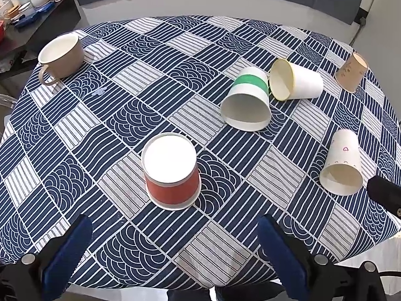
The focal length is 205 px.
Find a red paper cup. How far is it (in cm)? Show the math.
Location: (173, 172)
Endpoints: (144, 177), (197, 166)
Apparent span = sqrt((197 - 144)^2 + (177 - 166)^2) = 54 px
Actual span: about 5.2 cm
Distance from the camera = focal length * actual span / apparent span = 205 * 5.2 / 54 = 19.7 cm
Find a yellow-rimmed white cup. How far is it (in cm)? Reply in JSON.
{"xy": [296, 80], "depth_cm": 26.8}
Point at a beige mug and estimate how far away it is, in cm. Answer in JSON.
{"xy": [62, 56], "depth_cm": 31.6}
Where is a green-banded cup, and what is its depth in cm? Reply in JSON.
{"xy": [247, 99], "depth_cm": 25.9}
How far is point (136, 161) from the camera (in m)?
0.293
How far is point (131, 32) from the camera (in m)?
0.430
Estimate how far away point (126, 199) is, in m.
0.269
